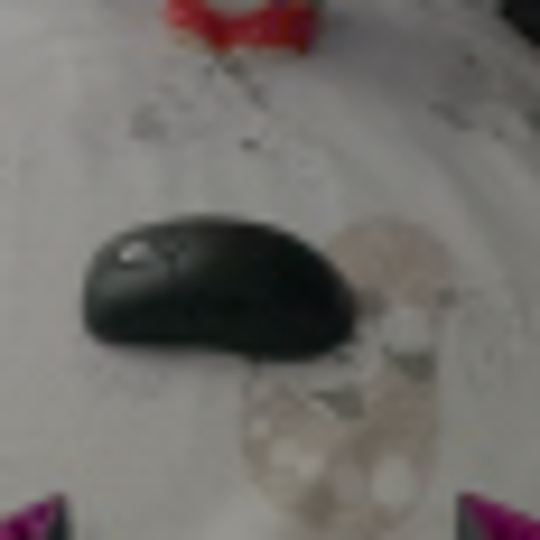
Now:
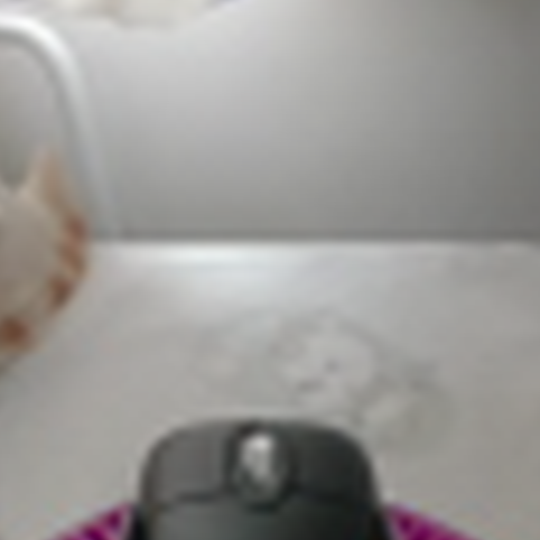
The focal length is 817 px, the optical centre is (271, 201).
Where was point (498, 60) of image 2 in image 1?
out of view
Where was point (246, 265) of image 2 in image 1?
out of view
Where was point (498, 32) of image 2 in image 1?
out of view
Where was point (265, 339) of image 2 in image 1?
out of view
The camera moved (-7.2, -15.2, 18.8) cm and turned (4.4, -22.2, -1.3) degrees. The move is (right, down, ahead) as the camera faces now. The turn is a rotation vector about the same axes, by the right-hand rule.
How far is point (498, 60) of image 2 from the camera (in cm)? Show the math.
Same point in image 1: out of view, so can't triangulate
Estimated depth ≈ 67.1 cm
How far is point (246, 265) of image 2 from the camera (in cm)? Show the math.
Same point in image 1: out of view, so can't triangulate
Estimated depth ≈ 49.9 cm
